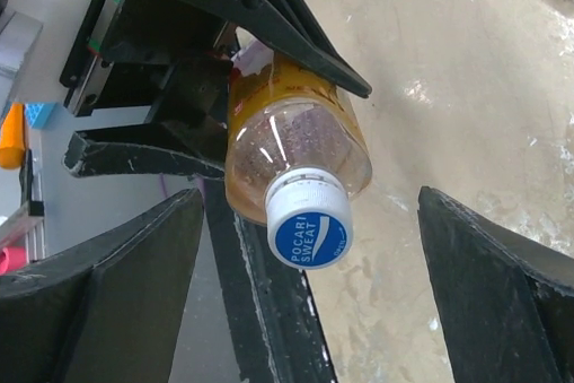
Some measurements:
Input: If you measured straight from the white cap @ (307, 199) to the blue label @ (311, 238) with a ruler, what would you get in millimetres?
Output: 14
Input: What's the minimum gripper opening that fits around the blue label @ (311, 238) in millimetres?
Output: 24
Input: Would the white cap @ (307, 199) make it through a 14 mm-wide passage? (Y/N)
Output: N.
